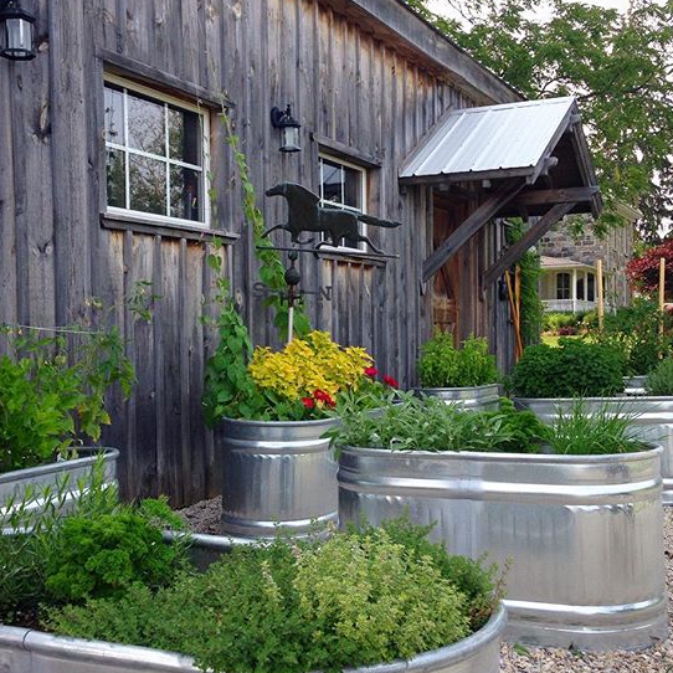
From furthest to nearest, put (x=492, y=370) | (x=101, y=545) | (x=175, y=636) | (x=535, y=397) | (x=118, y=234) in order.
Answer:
(x=492, y=370), (x=535, y=397), (x=118, y=234), (x=101, y=545), (x=175, y=636)

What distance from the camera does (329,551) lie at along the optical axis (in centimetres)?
190

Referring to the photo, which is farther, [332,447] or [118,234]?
[118,234]

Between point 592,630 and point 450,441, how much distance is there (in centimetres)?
84

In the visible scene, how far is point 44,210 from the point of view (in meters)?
4.24

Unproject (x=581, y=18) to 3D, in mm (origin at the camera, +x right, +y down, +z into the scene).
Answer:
(4378, -5687, 16091)

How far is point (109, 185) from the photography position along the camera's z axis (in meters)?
4.80

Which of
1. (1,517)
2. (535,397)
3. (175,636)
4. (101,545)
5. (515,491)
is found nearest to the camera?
(175,636)

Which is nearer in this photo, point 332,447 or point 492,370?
point 332,447

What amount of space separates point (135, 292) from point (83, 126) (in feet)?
2.93

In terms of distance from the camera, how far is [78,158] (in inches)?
174

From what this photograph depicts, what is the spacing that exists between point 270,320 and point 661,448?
3.20 m

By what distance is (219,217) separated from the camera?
555cm

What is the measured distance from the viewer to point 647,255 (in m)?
23.5

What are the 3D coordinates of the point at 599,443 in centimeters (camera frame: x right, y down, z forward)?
(100, 41, 341)

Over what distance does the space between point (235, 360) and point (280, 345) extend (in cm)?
119

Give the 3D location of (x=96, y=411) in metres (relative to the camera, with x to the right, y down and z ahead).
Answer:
(-1.06, 0.33, 3.92)

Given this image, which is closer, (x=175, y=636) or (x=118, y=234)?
(x=175, y=636)

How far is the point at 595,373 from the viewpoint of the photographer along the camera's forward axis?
19.3ft

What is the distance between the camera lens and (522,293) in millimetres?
11206

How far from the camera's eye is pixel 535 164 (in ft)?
24.6

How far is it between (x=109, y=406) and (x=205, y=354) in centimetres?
91

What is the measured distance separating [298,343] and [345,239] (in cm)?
215
